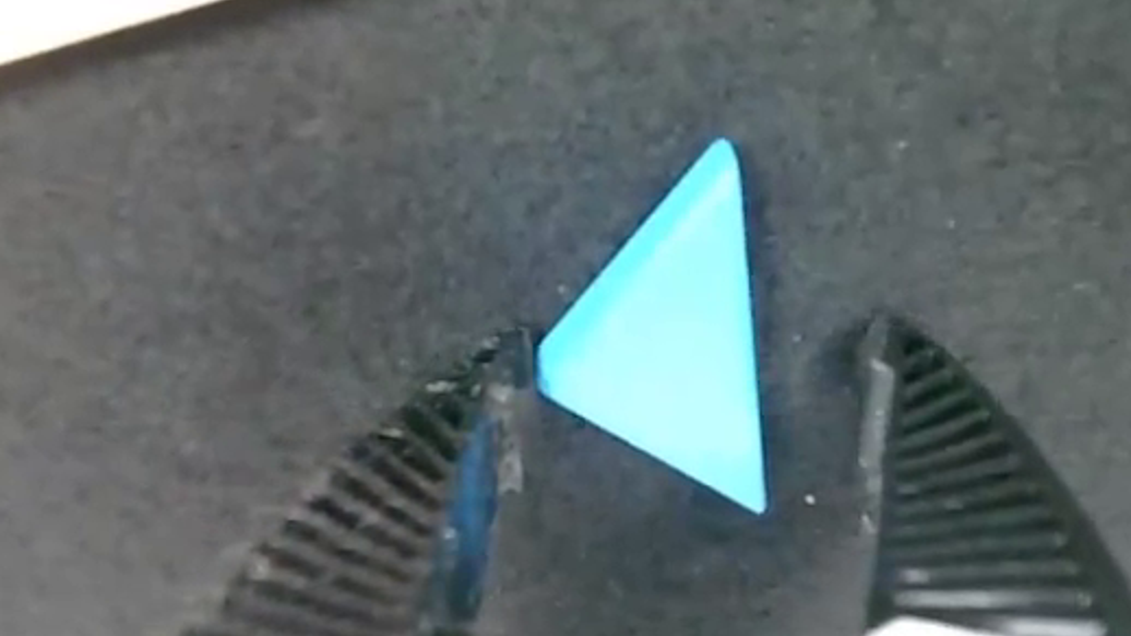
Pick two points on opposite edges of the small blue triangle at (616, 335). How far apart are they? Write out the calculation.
Physical span ≈ 2.6 cm
Edges: (541, 341), (752, 325)
Span in the image = √((752 − 541)² + (341 − 325)²) = 212 px
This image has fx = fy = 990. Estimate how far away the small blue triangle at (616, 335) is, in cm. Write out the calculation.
Distance from the camera = focal length × physical span ÷ span in the image = 990 × 2.6 ÷ 212 = 12.1 cm
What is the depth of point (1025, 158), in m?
0.112
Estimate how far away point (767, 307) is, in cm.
12.1
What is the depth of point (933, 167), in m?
0.112
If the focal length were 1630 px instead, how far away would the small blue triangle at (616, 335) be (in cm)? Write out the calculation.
Distance from the camera = focal length × physical span ÷ span in the image = 1630 × 2.6 ÷ 212 = 20.0 cm
